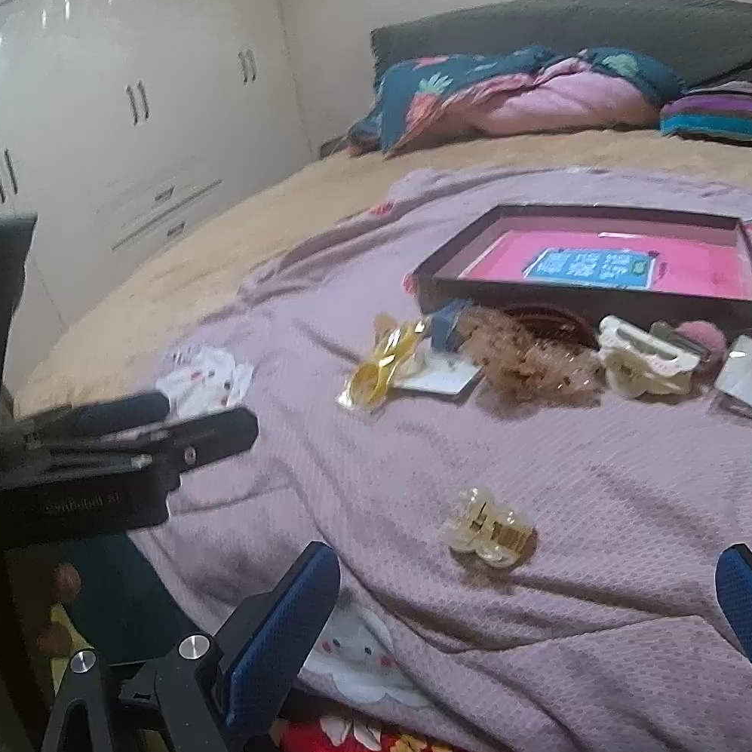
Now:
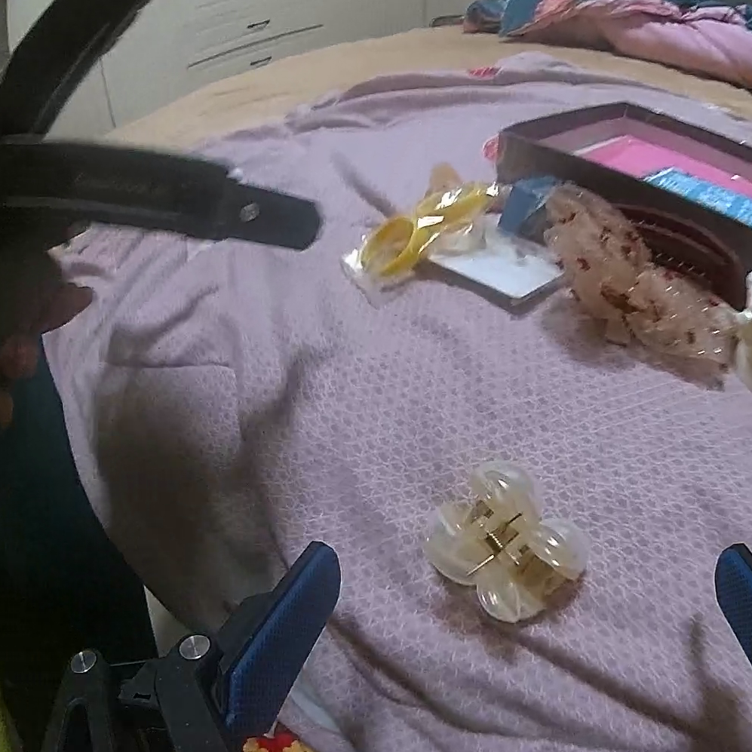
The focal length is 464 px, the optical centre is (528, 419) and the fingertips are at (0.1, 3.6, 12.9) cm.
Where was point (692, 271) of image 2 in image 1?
[563, 335]
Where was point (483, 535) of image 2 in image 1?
[471, 522]
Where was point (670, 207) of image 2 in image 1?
[538, 297]
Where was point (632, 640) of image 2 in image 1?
[575, 560]
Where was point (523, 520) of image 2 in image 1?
[488, 505]
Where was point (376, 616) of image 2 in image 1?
[428, 593]
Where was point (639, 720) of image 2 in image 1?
[598, 607]
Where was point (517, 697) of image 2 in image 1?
[520, 611]
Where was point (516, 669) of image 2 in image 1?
[515, 597]
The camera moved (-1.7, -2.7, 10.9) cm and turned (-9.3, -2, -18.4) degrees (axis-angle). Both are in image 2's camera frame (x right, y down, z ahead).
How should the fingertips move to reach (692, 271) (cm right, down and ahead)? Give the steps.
Match in image 1: (563, 335)
Lens distortion: too large to triangulate
Estimated depth ≈ 20.2 cm
Right of the camera ≈ 7.8 cm
Down from the camera ≈ -7.0 cm
From the fingertips = (right, down, depth) − fingertips = (7.8, -7.0, 20.2) − (0.1, 3.6, 12.9) = (7.7, -10.6, 7.3) cm
Is that point where the fingertips would close? no
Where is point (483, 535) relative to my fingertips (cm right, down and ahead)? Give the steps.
Match in image 1: (471, 522)
Lens distortion: small
Without the rotation = (471, 522) rotated by (9.3, 2, 18.4) degrees = (471, 426)
Shift in y = 426 − 535 = -109 px
Pixels from centre = 426 − 419 = 7 px
Depth = (focal length × move down − pixels from centre × move ahead) / shift = (464 × (-2.7) − 7 × 10.9) / (-109) = (-1252.8 − 76.3) / (-109) = -1329.1 / (-109) = 12.2 cm
Right of the camera = (x − centre x) × depth / focal length = (483 − 528) × 12.2 / 464 = -1.2 cm
Down from the camera = (y − centre y) × depth / focal length = (535 − 419) × 12.2 / 464 = 3.0 cm
From the fingertips = (right, down, depth) − fingertips = (-1.2, 3.0, 12.2) − (0.1, 3.6, 12.9) = (-1.3, -0.6, -0.7) cm
Is that point where the fingertips would close? yes
